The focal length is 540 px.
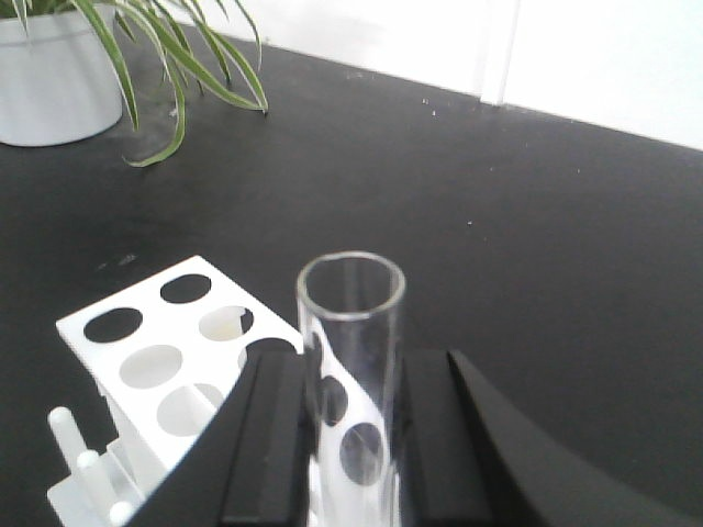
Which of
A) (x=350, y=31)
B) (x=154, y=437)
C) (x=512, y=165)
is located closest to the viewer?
(x=154, y=437)

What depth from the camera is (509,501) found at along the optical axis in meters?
0.073

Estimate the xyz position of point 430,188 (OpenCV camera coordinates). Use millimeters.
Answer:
(75, -54, 514)

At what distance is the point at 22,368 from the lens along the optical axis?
33.2cm

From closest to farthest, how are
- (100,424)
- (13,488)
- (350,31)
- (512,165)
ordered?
(13,488)
(100,424)
(512,165)
(350,31)

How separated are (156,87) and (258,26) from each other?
25.7 centimetres

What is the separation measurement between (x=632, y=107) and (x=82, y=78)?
0.585m

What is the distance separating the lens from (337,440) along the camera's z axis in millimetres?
100

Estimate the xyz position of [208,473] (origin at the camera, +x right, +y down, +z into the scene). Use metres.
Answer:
(-0.021, 0.033, 0.080)

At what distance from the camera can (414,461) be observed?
3.51 inches

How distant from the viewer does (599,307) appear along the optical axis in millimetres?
380

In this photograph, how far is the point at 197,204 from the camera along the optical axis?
0.486 m

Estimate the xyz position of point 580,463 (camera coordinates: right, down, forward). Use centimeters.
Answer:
(3.2, 3.1, 7.7)

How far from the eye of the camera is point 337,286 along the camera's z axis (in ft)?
0.341

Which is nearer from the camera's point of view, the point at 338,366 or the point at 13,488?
the point at 338,366

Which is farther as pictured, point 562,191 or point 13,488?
point 562,191

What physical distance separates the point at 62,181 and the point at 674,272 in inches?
20.98

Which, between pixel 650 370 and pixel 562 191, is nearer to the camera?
pixel 650 370

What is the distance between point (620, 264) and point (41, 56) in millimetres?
545

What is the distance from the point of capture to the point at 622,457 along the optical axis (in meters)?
0.285

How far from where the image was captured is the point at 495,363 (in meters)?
0.337

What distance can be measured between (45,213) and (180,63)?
0.270 metres
